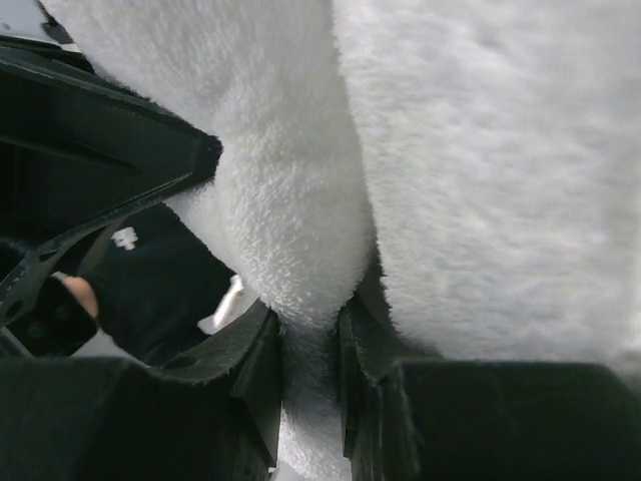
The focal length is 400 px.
farther target (point (548,440), point (300,368))	point (300,368)
farther target (point (106,82), point (234,393))	point (106,82)
farther target (point (262,141), point (104,170))	point (104,170)
Distance (point (104,170), point (548,440)) (millimetres)	139
